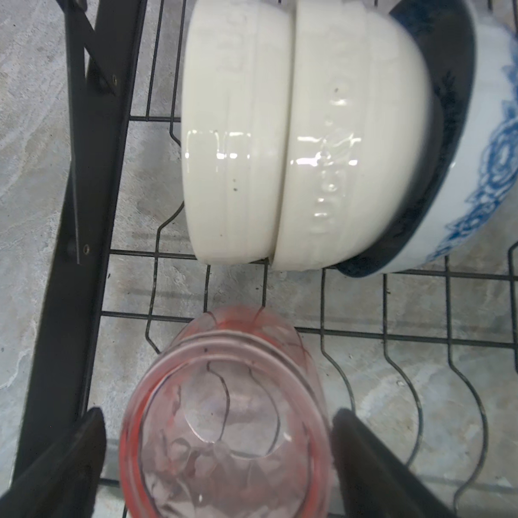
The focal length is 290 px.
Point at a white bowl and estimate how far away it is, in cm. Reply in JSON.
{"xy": [238, 45], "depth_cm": 9.3}
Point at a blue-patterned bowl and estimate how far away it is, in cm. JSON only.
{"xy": [480, 69], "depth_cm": 8.6}
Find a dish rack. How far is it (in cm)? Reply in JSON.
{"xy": [409, 409], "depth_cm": 18.1}
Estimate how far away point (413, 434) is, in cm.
17.9
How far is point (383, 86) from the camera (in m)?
0.09
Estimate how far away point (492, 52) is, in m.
0.09
